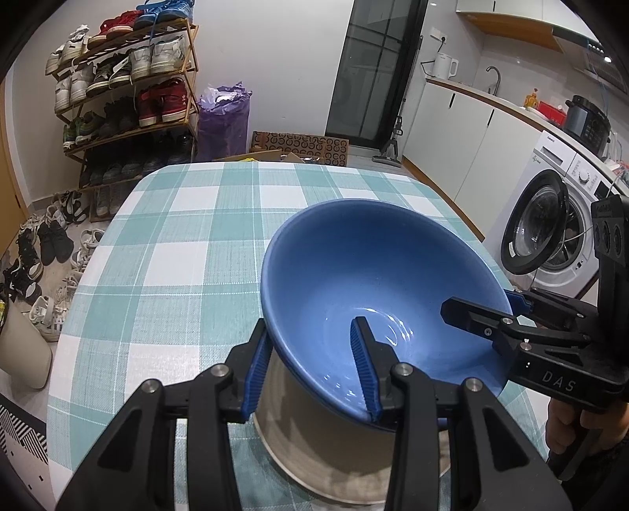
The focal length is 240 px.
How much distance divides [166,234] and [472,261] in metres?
0.356

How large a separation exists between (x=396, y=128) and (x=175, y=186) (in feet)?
6.169

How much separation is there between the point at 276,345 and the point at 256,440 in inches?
4.82

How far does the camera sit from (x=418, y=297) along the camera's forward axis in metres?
0.195

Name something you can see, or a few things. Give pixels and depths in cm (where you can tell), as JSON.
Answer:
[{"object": "washing machine", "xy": [550, 220]}, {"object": "purple bag", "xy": [224, 118], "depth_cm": 68.4}, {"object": "shoe rack", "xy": [126, 90]}, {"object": "cardboard box", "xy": [303, 146], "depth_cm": 109.1}, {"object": "large blue bowl", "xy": [377, 283], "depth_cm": 20.6}, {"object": "table", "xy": [177, 244], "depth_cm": 28.1}]

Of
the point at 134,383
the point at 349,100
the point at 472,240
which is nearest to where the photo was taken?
the point at 134,383

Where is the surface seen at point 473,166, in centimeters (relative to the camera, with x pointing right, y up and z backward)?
(102.1, 60.1, -119.4)

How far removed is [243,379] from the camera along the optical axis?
7.4 cm

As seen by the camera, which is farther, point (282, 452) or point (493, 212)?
point (493, 212)

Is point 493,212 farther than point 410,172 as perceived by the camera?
No

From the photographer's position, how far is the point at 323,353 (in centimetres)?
15.8

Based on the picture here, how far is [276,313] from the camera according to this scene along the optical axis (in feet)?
0.343

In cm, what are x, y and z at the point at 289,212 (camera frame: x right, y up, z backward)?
(-3.6, 7.6, -36.9)

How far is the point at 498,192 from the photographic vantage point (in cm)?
103.7

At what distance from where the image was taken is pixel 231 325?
8.65 inches

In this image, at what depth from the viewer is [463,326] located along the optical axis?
0.427 ft

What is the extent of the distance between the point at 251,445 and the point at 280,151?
1.001 m

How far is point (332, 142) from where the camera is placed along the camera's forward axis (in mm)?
1126
